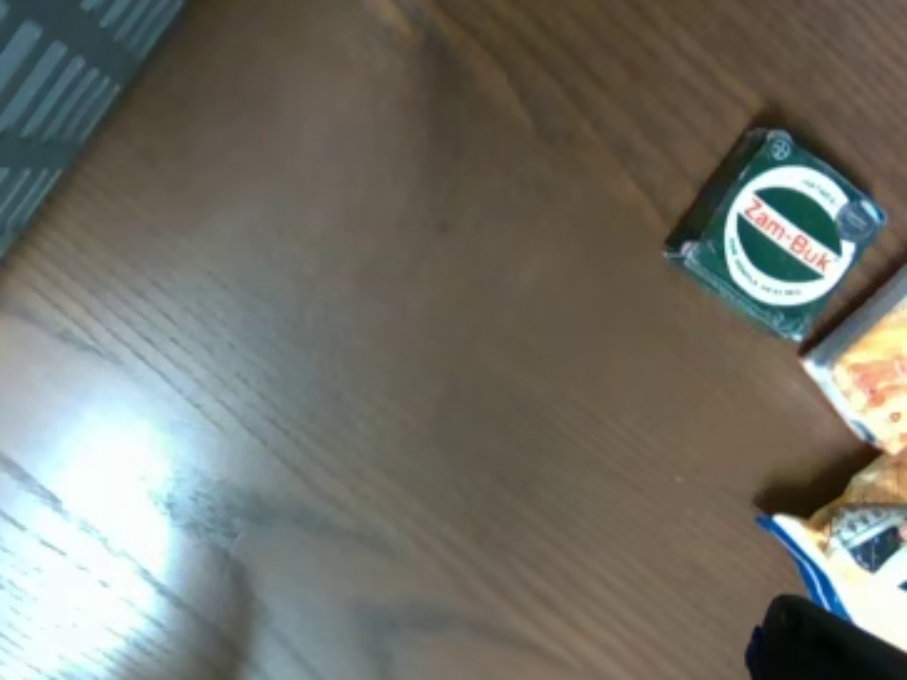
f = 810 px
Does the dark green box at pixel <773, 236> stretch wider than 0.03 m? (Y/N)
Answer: Y
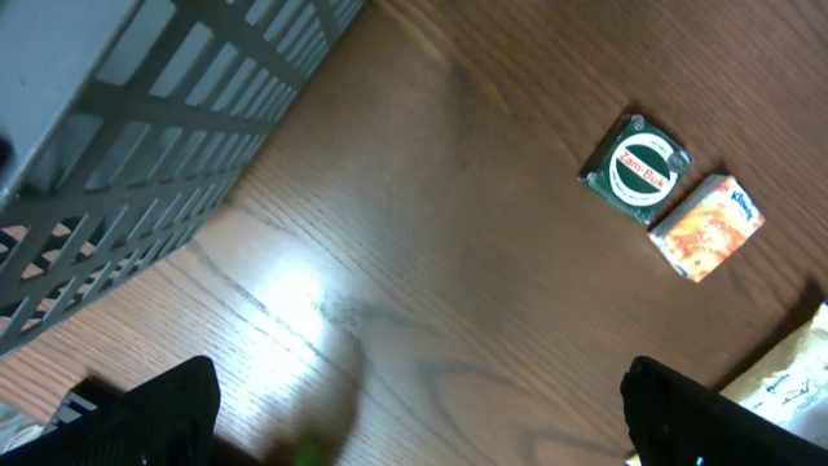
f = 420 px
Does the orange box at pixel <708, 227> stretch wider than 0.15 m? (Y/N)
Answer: N
